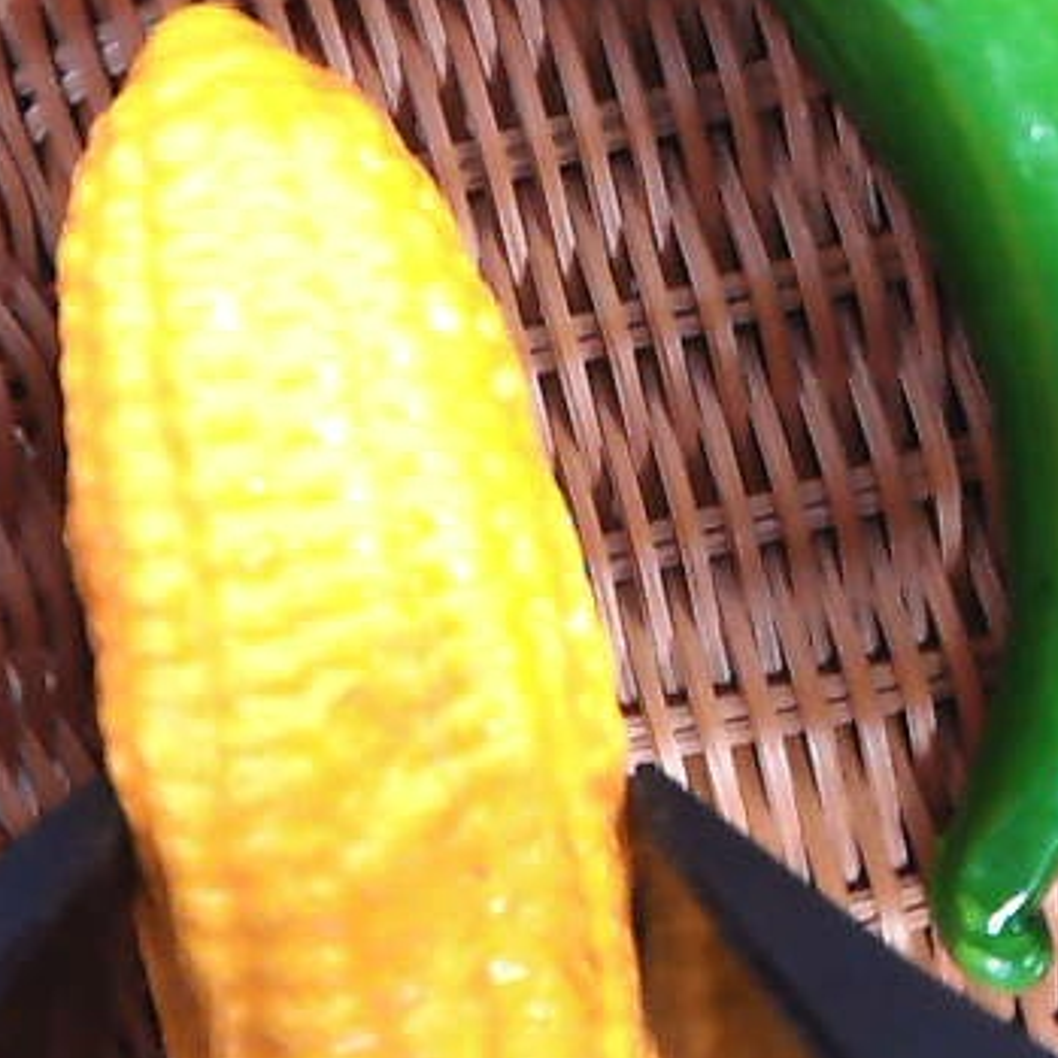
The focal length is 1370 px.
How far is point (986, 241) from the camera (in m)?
0.128
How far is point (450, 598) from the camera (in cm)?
11.0
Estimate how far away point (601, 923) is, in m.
0.110
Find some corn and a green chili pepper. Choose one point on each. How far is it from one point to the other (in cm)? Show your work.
Corn: at (347, 656), depth ≈ 10.8 cm
Green chili pepper: at (980, 265), depth ≈ 13.0 cm
Offset in the image plane ≈ 6.8 cm
Depth offset = 13.0 - 10.8 = 2.2 cm
Distance = sqrt(offset in the image plane^2 + depth offset^2) = sqrt(6.8^2 + 2.2^2) = 7.1 cm
